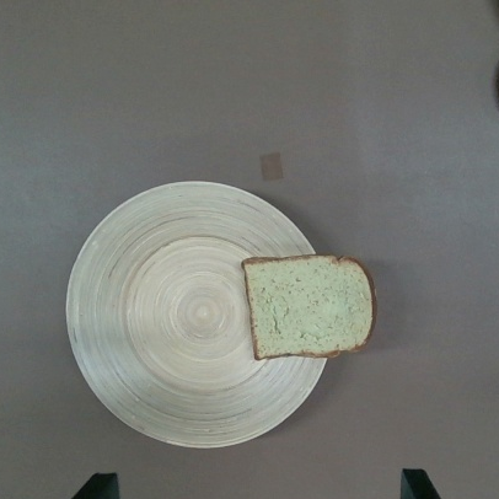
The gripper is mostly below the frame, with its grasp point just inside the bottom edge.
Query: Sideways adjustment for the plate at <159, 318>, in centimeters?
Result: 14.9 centimeters left.
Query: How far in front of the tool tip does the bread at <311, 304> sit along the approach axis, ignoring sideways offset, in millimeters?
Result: Around 355 millimeters forward.
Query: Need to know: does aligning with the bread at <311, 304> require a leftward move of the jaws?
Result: no
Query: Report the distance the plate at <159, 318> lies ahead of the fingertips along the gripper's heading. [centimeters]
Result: Approx. 40.4 centimeters.
